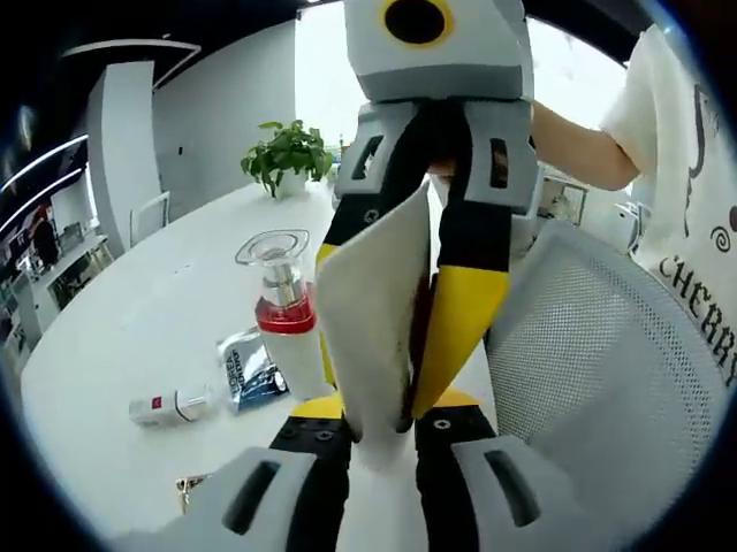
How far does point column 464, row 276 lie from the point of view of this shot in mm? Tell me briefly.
Depth: 63 mm.
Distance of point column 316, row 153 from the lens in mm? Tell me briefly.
Around 853 mm.
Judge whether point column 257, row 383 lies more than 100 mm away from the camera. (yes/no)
Yes
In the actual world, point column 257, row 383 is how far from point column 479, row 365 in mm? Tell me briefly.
approx 241 mm
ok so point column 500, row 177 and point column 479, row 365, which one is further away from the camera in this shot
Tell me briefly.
The farther one is point column 479, row 365.
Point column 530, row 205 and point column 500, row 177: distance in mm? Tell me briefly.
They're about 15 mm apart.
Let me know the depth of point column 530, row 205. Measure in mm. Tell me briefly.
Estimated at 65 mm.
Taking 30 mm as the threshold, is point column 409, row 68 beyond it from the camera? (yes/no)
Yes
